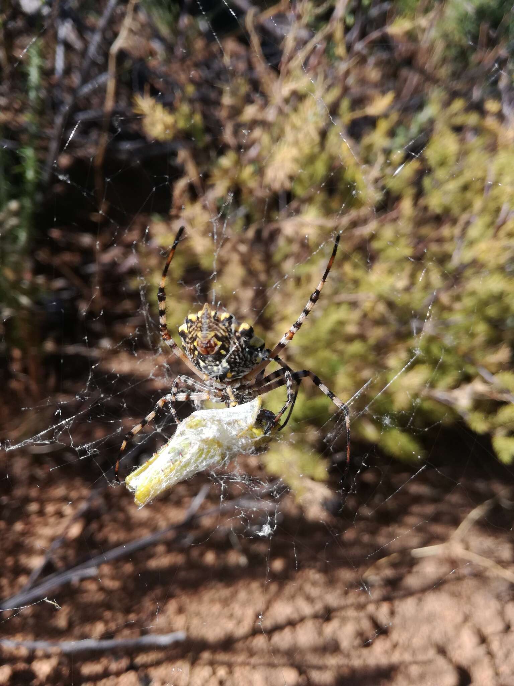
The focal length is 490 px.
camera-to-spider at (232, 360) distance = 10.3 cm
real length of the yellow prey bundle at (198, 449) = 2.7 cm
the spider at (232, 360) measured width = 4.0 cm
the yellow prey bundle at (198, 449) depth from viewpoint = 8.4 cm
